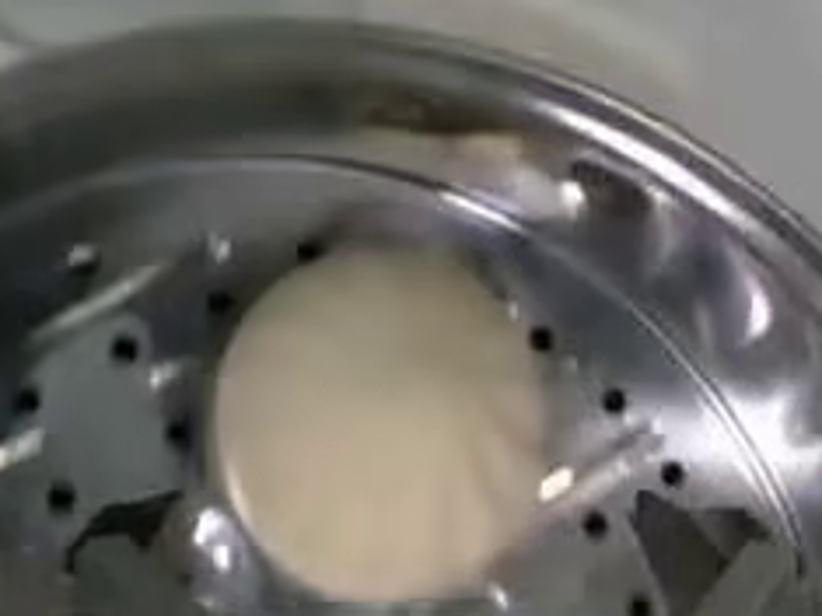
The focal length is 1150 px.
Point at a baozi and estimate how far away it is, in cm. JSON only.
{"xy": [372, 432], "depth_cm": 23.6}
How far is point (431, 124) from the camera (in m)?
0.247
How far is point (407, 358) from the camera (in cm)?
24.1
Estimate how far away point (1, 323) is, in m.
0.261
